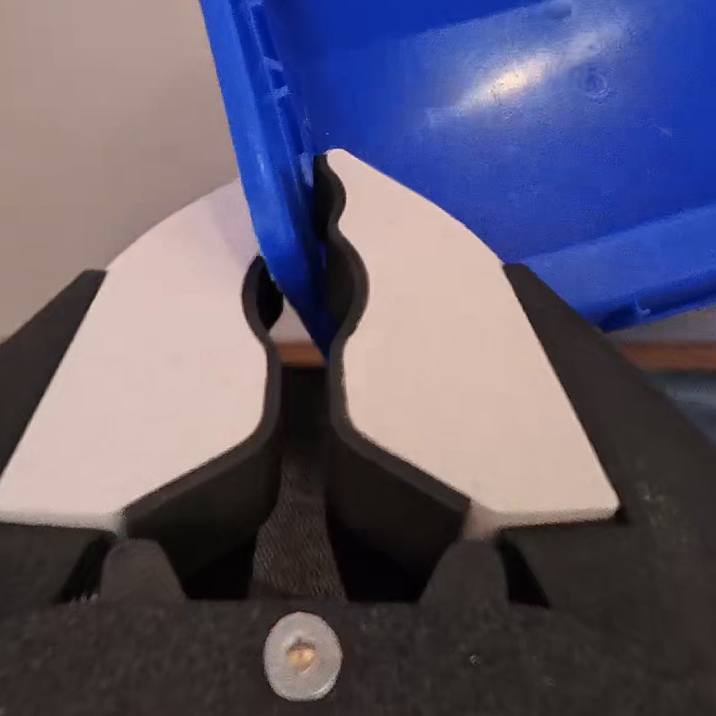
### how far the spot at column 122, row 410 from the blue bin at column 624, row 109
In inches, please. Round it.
7in

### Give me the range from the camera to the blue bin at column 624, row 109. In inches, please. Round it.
8in

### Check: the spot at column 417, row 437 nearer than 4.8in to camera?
yes

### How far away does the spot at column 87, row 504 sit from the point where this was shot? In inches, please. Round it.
3in

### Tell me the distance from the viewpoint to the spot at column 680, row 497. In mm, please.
72mm

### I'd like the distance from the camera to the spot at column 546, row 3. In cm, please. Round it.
20cm

